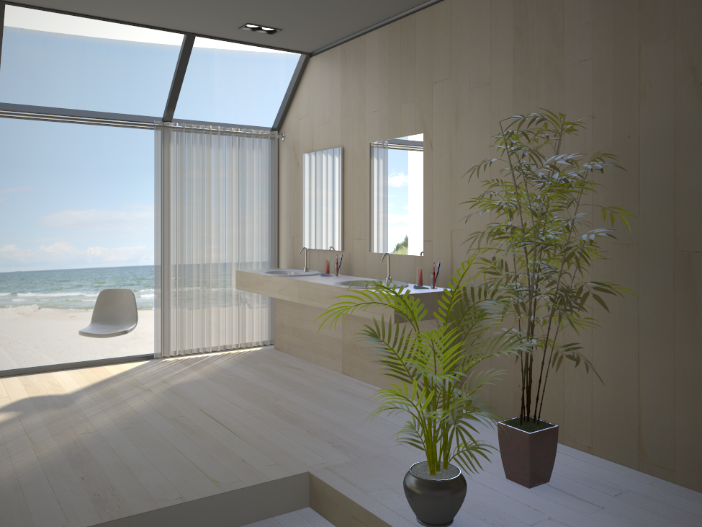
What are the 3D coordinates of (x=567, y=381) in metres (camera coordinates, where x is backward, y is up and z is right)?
(-3.53, -0.64, 1.18)

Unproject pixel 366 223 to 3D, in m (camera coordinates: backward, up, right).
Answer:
(-5.06, 0.32, 0.13)

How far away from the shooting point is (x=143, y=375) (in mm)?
5154

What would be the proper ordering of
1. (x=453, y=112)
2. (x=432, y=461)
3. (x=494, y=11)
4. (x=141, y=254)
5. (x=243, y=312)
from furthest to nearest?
1. (x=141, y=254)
2. (x=243, y=312)
3. (x=453, y=112)
4. (x=494, y=11)
5. (x=432, y=461)

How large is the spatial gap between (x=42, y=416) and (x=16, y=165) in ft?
38.9

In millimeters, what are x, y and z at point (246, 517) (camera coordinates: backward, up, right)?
(-3014, -1162, -480)

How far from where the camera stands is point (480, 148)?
399 cm

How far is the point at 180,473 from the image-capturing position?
3174 millimetres

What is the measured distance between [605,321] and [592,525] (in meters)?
1.07

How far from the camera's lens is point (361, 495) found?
2.92m

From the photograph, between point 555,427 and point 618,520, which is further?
point 555,427

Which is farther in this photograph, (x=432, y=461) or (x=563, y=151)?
(x=563, y=151)

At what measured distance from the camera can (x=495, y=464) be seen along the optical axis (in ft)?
10.8

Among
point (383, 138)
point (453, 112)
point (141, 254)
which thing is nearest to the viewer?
point (453, 112)

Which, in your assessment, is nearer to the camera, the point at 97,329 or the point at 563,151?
the point at 563,151

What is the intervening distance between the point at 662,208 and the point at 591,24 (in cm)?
105

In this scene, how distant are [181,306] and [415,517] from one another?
141 inches

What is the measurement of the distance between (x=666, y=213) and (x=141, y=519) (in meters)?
2.71

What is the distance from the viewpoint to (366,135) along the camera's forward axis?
16.5 ft

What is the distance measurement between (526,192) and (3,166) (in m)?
14.1

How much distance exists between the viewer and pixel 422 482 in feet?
8.45

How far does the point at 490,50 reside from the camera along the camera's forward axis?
3876 millimetres

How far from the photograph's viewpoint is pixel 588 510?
2.77 meters
